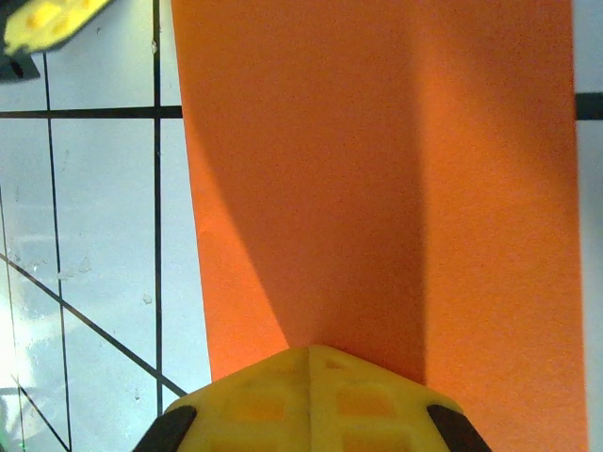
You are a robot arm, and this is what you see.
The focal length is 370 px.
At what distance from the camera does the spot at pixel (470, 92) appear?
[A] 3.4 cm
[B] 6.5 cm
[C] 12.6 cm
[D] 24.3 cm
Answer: B
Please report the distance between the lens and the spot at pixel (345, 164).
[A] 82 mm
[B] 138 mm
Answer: A
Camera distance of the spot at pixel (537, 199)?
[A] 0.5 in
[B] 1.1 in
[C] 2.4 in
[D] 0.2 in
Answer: C
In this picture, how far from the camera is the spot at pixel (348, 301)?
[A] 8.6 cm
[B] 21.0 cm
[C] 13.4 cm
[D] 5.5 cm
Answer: A
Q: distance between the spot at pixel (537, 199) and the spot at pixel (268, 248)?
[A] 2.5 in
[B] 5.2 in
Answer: A
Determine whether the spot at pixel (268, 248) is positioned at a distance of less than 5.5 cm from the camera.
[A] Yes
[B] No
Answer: B
